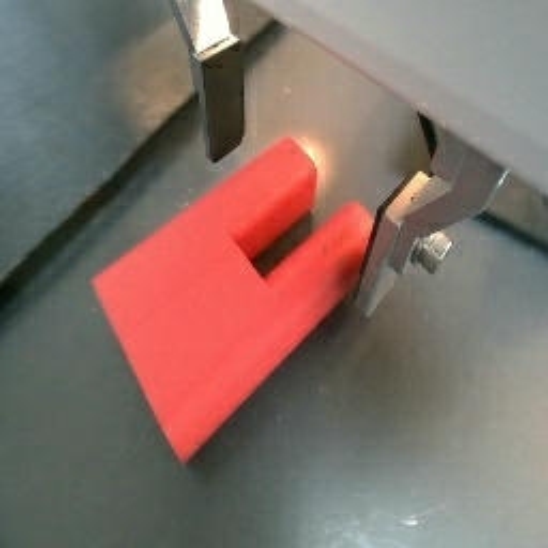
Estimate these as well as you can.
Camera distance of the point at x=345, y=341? 14 centimeters.
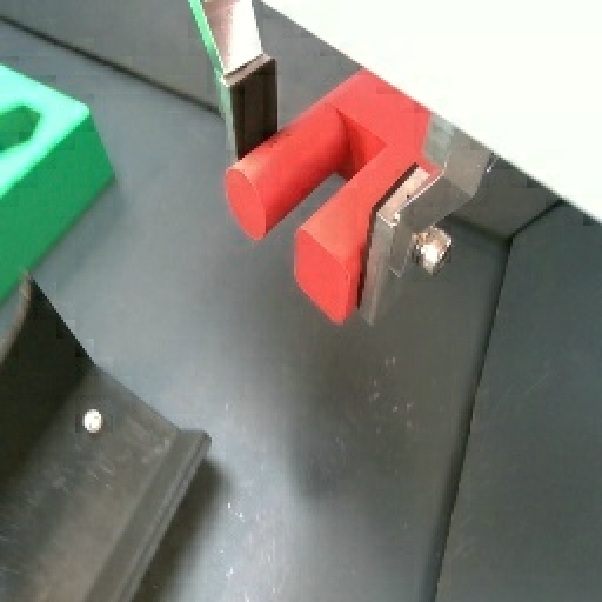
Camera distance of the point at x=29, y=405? 20 centimeters.
